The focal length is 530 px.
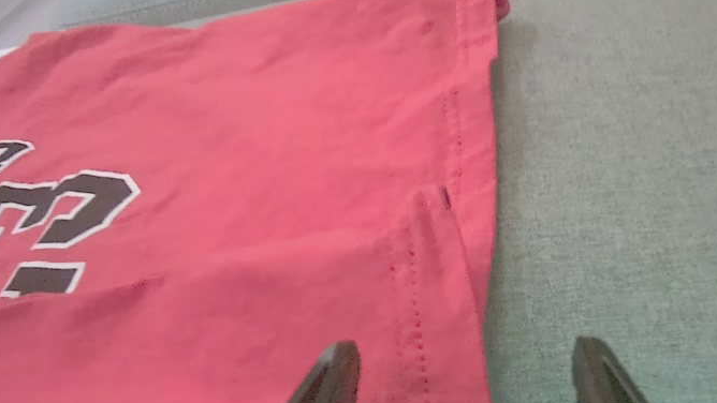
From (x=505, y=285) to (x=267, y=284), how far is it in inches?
2.67

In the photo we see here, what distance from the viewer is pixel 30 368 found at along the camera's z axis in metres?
0.171

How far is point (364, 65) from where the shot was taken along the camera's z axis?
242mm

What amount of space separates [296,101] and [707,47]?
0.171 meters

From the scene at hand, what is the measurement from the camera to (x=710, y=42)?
21.3 cm

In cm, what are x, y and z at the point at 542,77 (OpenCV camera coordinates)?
(7.4, -5.0, 21.8)

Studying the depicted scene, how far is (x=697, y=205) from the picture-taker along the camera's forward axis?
0.150 metres

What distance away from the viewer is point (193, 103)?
257 millimetres

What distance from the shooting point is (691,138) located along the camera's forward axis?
172mm

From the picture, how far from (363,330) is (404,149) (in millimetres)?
78

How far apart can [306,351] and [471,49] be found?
0.142 m

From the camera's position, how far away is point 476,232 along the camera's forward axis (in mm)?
156

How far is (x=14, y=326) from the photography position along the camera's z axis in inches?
7.13

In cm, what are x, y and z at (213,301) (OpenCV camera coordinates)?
(-4.2, 2.9, 16.0)

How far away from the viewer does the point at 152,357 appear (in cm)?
15.9

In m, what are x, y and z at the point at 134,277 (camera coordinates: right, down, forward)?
(-0.072, 0.025, 0.184)

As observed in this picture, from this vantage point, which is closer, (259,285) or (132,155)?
(259,285)

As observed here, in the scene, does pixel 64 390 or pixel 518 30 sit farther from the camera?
pixel 518 30

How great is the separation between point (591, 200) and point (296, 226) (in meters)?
0.097

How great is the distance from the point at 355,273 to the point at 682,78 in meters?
0.151

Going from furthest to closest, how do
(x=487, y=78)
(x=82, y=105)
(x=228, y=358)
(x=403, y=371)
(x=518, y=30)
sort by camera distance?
1. (x=82, y=105)
2. (x=518, y=30)
3. (x=487, y=78)
4. (x=228, y=358)
5. (x=403, y=371)

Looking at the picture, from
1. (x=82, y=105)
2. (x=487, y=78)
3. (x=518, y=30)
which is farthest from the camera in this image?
(x=82, y=105)
